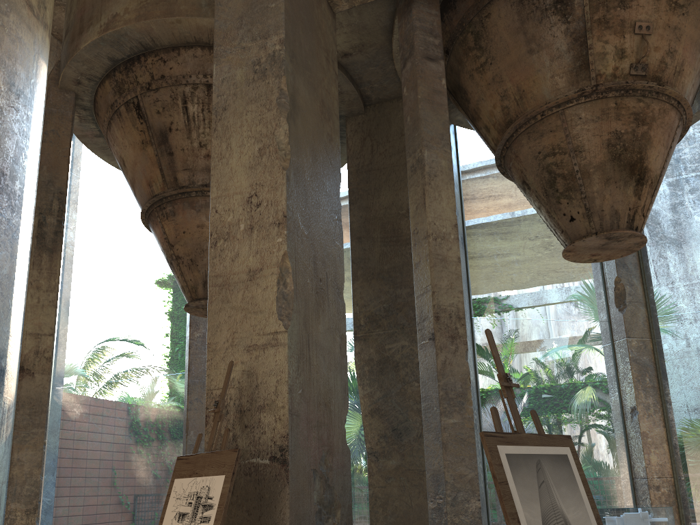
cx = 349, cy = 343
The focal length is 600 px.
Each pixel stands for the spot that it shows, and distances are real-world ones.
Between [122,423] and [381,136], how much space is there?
98.1 feet

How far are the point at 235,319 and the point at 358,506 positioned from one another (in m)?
32.1

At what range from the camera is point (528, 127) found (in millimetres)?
6127

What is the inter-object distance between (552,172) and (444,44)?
6.46ft

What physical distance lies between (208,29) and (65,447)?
30.6 meters

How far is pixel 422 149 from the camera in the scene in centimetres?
548

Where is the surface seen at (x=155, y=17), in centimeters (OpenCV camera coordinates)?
(-212, -355, 654)

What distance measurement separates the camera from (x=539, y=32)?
577 centimetres

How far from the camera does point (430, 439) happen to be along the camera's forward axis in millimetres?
5026

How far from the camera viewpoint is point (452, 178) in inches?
218

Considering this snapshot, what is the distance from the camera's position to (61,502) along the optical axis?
103 feet

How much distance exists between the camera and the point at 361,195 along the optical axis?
26.4 ft

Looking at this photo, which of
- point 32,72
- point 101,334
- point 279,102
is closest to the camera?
point 279,102

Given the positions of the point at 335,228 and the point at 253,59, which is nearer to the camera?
the point at 253,59

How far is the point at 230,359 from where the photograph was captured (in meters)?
4.07

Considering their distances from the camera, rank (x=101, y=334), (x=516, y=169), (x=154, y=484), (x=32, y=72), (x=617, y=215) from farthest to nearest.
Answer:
(x=154, y=484) → (x=101, y=334) → (x=32, y=72) → (x=516, y=169) → (x=617, y=215)

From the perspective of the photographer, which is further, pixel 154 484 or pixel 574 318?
pixel 574 318

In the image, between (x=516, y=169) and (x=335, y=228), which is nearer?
(x=335, y=228)

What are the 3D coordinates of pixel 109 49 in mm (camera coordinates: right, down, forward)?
(-2786, -3401, 6945)

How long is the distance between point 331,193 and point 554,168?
248 centimetres

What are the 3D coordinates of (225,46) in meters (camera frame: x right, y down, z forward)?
(-0.97, -2.32, 4.69)

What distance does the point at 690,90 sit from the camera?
6.01 m

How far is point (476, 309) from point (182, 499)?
40761 mm
